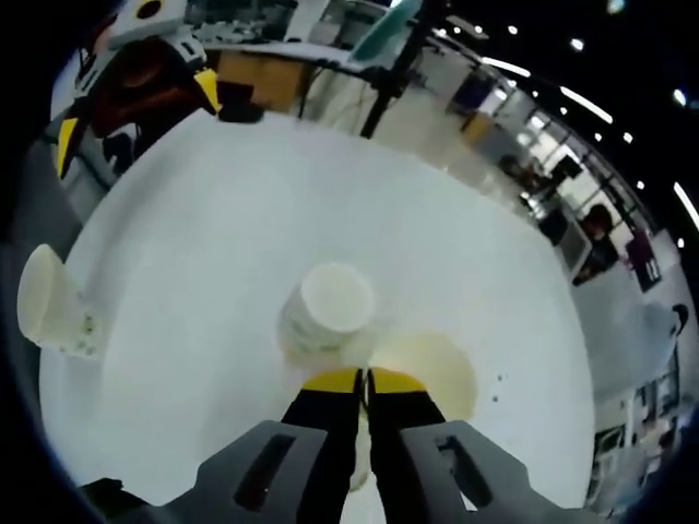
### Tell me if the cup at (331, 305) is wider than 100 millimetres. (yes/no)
No.

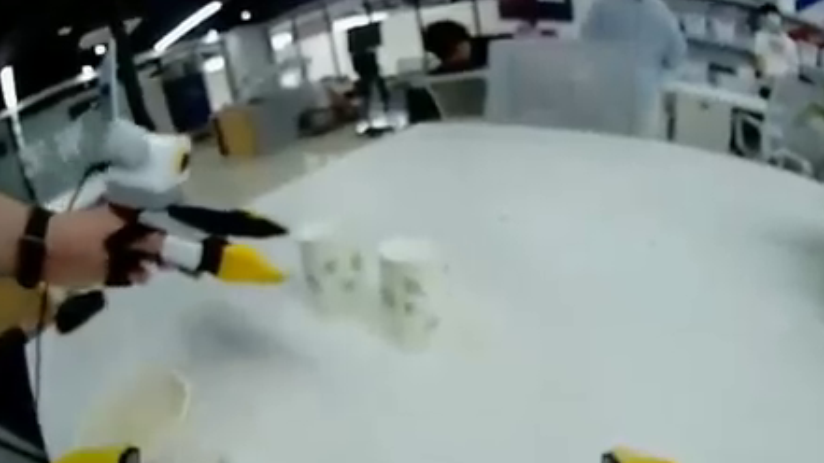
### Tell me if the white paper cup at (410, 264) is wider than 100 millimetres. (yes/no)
No.

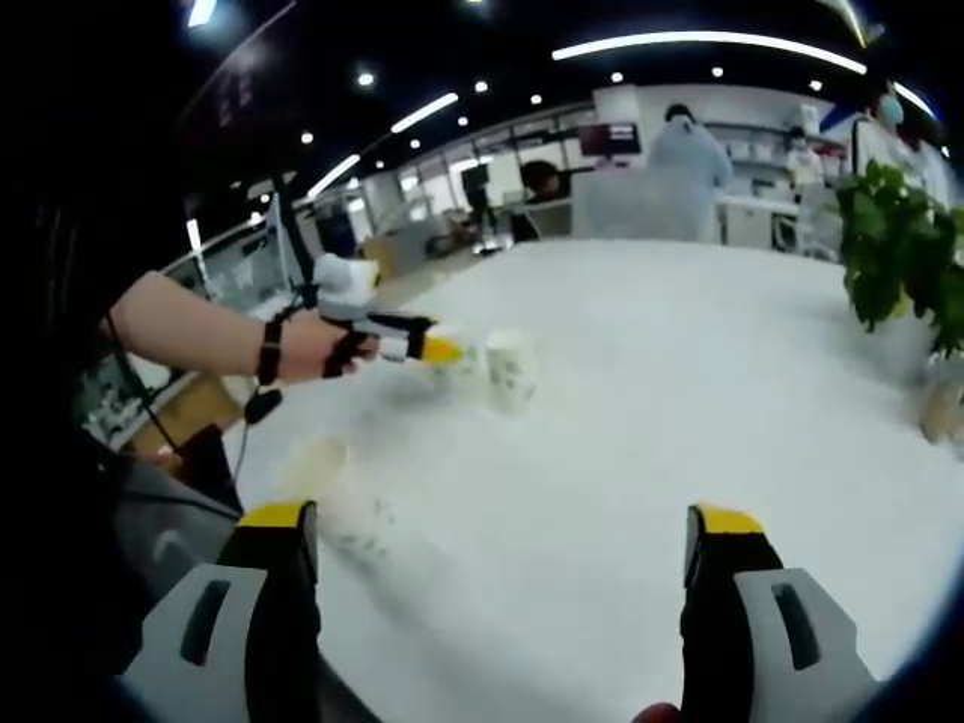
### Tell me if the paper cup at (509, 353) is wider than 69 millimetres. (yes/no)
No.

